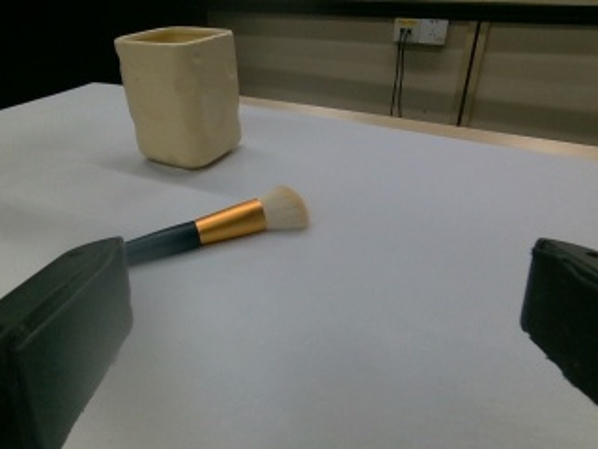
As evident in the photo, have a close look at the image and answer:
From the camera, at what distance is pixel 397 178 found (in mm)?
349

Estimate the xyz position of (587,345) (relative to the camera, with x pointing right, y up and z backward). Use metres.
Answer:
(0.052, -0.022, -0.074)

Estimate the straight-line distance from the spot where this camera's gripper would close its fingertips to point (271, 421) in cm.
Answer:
9.5

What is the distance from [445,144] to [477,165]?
0.051 meters

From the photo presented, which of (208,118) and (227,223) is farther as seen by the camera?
(208,118)

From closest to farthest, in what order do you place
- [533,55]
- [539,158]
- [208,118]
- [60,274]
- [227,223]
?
[60,274] < [227,223] < [208,118] < [539,158] < [533,55]

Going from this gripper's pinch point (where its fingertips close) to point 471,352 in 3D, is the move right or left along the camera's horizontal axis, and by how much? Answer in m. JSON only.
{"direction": "right", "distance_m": 0.077}

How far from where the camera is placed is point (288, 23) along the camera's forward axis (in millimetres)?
1519

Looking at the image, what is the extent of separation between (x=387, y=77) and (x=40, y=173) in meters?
1.324

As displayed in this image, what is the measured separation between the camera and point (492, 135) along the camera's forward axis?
48.5cm

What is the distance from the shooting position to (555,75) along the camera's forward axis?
4.178 feet

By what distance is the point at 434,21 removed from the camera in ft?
4.308

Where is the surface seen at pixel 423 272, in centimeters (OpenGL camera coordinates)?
(7.4, -2.9, -24.6)

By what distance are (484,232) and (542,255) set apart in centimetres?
21.3

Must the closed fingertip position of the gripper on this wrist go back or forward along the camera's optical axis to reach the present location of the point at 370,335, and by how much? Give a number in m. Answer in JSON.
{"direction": "forward", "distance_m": 0.092}

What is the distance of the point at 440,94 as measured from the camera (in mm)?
1432

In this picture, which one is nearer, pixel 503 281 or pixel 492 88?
pixel 503 281

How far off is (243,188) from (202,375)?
0.181 m

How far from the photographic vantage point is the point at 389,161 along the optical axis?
37.8 cm

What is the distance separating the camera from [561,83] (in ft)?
4.187

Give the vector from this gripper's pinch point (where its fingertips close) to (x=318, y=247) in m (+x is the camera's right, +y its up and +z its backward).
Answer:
(0.007, -0.009, -0.155)

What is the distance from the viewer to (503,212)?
0.301 m

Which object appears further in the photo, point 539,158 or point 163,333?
point 539,158

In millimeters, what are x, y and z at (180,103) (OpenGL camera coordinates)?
(-97, 98, -328)

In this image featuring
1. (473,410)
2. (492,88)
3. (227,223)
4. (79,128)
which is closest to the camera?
(473,410)

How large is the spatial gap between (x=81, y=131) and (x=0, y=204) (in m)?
0.164

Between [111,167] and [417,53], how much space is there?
1285 millimetres
